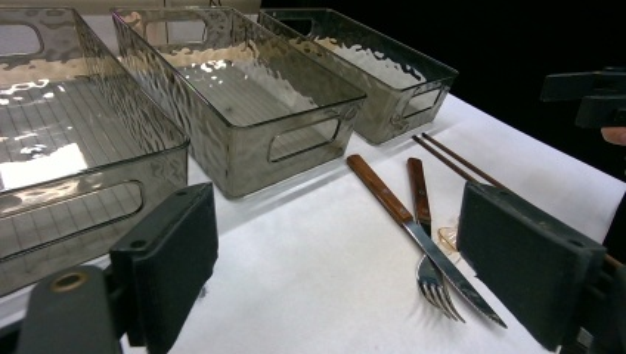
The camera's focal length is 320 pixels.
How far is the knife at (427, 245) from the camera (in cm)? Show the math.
Real span ≈ 19.3 cm
Edges: (350, 155), (490, 319)
Span in pixels = sqrt((490 - 350)^2 + (319 - 155)^2) = 216 px
Depth = focal length * real span / span in pixels = 320 * 19.3 / 216 = 28.6 cm
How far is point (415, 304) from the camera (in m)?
0.238
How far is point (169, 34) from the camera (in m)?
0.408
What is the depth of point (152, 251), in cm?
6.5
